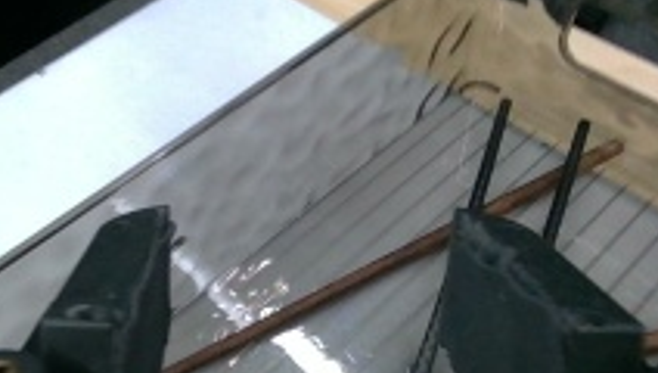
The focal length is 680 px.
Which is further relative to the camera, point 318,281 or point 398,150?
point 398,150

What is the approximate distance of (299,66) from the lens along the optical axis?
0.702ft

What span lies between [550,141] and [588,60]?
65 mm

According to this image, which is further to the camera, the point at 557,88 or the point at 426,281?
the point at 557,88

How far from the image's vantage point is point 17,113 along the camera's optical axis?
30.6 centimetres

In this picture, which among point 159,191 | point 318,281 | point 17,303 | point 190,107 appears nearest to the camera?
point 17,303

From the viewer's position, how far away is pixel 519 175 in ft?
0.910

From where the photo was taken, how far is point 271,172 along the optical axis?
0.236 m

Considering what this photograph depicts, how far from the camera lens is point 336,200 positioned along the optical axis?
27.0 centimetres

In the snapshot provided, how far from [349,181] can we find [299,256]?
0.041 metres

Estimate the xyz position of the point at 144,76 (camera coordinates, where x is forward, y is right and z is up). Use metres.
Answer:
(0.322, -0.090, 0.054)

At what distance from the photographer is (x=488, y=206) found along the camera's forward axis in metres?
0.266

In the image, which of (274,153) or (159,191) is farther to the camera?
(274,153)

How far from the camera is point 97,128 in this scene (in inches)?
11.81

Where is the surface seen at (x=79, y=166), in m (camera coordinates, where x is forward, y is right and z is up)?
(0.286, -0.110, 0.009)

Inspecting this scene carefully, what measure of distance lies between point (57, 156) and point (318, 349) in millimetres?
148

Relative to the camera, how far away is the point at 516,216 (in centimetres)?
26.5

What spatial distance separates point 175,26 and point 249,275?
6.27 inches

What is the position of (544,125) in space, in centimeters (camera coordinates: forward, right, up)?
(29.0, 8.7, 2.5)

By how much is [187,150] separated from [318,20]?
17.4 cm

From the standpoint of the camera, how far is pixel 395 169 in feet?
0.918

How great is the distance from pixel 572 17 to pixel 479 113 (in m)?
0.055

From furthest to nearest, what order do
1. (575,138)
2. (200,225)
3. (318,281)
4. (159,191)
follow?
(575,138)
(318,281)
(200,225)
(159,191)
